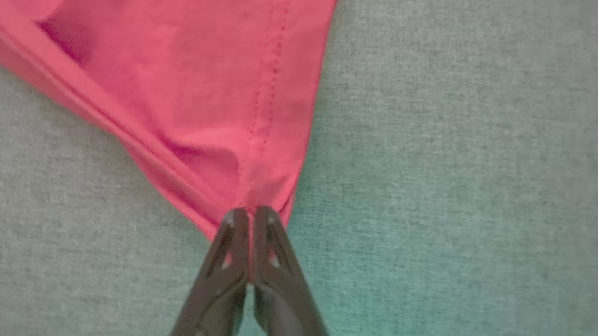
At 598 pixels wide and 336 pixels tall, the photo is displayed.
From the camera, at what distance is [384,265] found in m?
0.147

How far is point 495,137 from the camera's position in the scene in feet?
0.525

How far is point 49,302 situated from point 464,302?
0.516 feet

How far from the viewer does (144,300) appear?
136 millimetres

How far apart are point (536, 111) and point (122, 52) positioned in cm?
16.4

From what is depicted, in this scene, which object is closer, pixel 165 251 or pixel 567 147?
pixel 165 251

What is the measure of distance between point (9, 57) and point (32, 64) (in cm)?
1.7

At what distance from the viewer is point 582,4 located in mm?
171

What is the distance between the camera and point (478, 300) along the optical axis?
149 millimetres

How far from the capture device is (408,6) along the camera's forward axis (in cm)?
16.4

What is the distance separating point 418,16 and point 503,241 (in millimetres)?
94

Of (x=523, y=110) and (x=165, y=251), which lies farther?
(x=523, y=110)

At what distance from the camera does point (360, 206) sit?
151 mm

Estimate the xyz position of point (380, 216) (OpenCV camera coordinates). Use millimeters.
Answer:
(30, 19, 151)

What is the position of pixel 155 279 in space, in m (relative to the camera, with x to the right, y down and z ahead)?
(-0.054, 0.043, 0.138)

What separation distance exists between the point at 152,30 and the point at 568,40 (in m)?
0.165

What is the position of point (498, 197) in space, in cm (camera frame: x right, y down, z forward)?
(7.5, 1.2, 15.6)

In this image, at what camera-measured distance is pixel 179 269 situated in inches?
5.49

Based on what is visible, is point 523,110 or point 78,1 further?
point 523,110

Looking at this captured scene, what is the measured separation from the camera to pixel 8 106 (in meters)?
0.143
